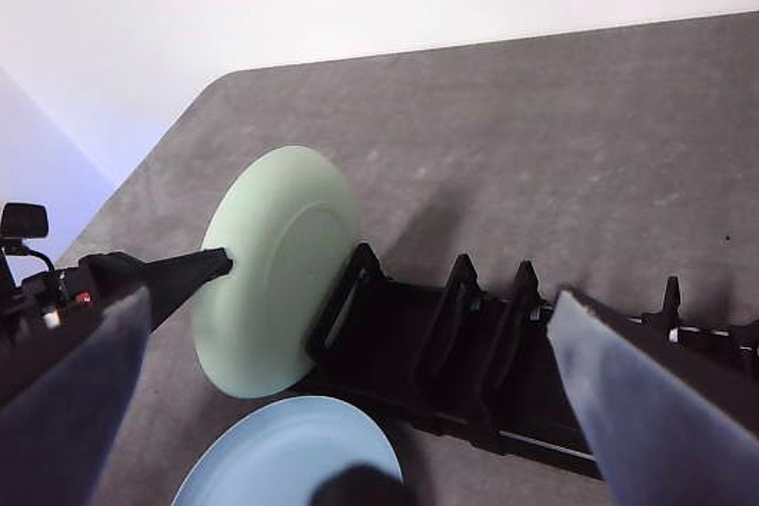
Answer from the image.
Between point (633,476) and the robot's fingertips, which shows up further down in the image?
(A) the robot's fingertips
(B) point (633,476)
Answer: (B)
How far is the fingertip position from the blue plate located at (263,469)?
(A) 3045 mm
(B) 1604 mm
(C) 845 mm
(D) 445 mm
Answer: (D)
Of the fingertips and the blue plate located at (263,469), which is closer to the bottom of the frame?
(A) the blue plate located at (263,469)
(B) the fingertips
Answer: (A)
